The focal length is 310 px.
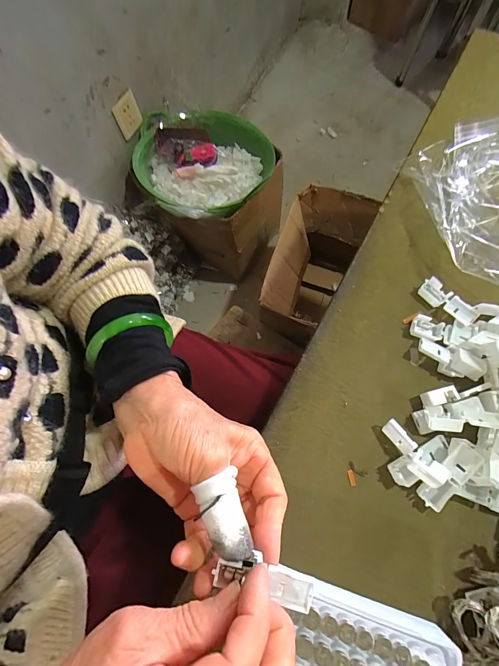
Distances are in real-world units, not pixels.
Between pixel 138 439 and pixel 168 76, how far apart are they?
109.1cm

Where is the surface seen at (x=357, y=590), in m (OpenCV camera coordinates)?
(0.079, 0.188, 0.229)

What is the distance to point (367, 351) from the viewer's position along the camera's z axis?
29.5cm

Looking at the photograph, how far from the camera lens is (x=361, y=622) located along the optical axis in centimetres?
20.5

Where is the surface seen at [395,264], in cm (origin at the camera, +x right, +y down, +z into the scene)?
(15.4, -7.2, 32.9)

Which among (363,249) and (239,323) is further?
(239,323)

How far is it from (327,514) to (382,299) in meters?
0.20

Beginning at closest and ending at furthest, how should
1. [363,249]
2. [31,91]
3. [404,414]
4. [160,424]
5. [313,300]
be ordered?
[160,424] < [404,414] < [363,249] < [31,91] < [313,300]

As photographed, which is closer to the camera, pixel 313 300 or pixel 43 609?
pixel 43 609

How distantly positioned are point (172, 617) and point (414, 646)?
16.4cm

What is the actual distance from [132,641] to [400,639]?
0.17 metres

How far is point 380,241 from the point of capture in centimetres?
33.6

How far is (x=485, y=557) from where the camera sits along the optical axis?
24.0cm

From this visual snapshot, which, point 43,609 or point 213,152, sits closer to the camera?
point 43,609

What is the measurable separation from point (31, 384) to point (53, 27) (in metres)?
0.78

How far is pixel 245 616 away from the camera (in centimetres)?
14.0

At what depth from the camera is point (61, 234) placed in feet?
0.83

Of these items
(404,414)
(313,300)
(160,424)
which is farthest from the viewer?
(313,300)

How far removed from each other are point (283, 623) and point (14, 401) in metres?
0.19

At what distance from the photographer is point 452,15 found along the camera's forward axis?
1.38m

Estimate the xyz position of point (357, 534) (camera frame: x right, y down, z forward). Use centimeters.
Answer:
(8.5, 15.9, 24.6)

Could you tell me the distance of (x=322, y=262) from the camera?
1.11 metres

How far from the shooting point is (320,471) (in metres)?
0.26
